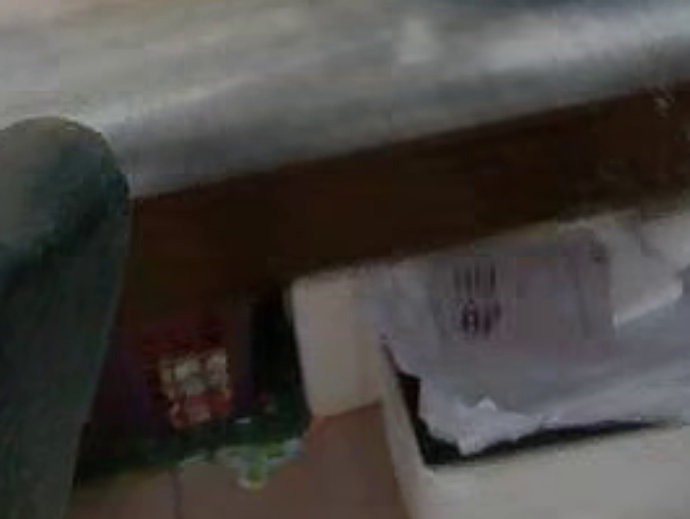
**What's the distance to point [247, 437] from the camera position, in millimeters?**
1064mm from the camera.

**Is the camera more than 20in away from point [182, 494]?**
Yes

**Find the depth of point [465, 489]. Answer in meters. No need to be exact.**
Depth: 0.83m.

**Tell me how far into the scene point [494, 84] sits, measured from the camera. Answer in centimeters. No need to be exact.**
Roughly 26cm.

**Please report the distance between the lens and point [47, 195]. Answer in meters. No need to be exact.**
0.09m from the camera.

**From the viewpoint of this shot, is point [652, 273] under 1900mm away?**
Yes

